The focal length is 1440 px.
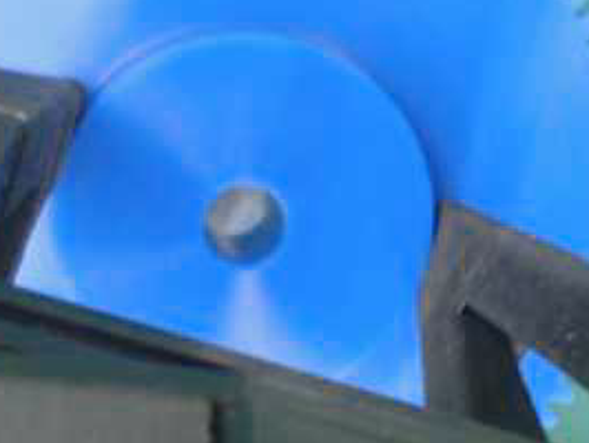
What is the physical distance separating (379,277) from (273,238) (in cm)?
1.4

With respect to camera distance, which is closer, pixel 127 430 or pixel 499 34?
pixel 127 430

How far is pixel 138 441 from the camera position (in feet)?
0.320

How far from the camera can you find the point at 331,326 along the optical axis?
0.594ft

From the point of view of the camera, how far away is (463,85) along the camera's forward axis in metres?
0.180

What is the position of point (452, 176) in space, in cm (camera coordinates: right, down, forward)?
(2.0, -0.6, 18.3)

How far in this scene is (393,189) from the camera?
17.8 cm

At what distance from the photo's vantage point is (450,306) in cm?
17.7

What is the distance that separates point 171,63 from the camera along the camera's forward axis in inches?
6.80

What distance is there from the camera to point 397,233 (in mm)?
180

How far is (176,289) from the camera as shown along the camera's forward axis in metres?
0.178

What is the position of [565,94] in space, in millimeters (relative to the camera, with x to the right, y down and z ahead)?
(34, -16, 181)

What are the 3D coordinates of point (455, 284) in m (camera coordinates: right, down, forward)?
(0.020, 0.008, 0.177)

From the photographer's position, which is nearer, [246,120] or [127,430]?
[127,430]

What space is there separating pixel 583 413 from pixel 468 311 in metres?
0.122

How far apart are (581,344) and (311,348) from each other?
1.50 inches

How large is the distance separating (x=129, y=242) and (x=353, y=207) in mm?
28

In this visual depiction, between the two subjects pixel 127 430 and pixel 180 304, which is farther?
pixel 180 304

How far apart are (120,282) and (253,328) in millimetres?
18

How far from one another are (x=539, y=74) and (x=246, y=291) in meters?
0.045

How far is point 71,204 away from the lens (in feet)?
0.575
